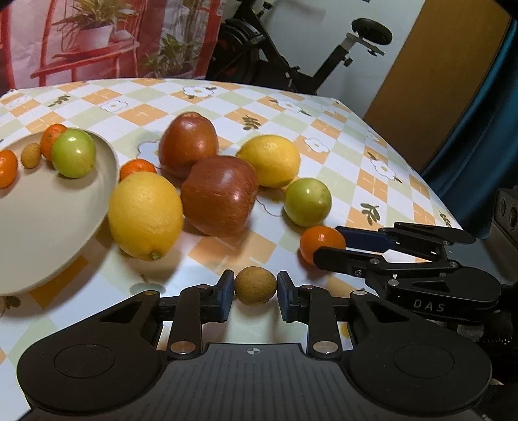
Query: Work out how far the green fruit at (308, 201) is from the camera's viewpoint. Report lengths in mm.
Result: Looks like 211 mm.
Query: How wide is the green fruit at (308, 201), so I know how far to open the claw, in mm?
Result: 45 mm
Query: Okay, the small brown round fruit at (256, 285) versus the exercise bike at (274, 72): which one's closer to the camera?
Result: The small brown round fruit, by the look of it.
